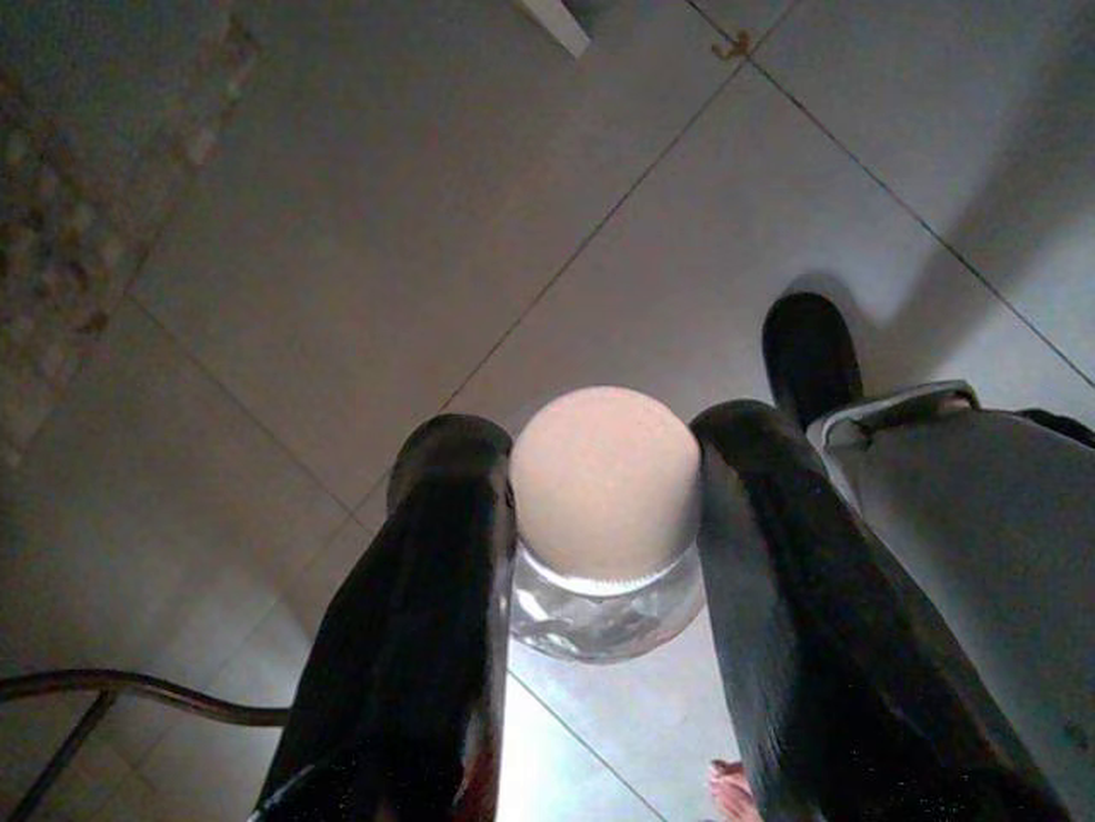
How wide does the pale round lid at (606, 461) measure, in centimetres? 2.4
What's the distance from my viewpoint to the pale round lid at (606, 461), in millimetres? 89
